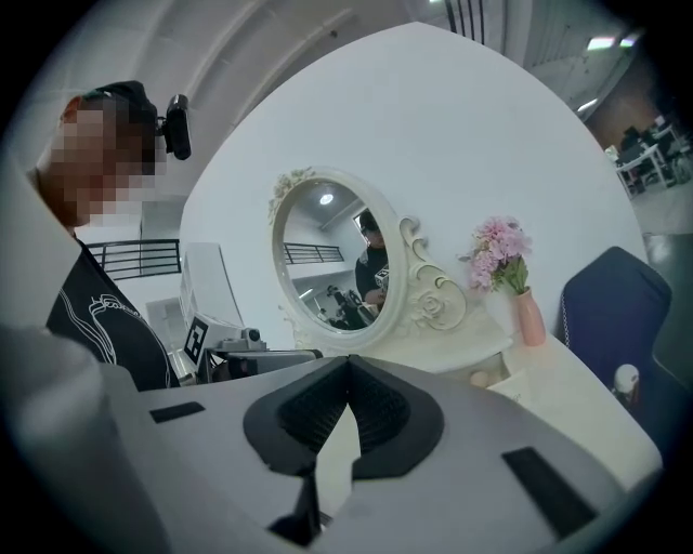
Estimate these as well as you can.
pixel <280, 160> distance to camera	63.9 centimetres
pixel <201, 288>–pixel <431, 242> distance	132.4 centimetres
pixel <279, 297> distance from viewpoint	68.9 centimetres
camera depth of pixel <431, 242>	39.6 centimetres
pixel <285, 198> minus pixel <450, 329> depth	23.6 centimetres
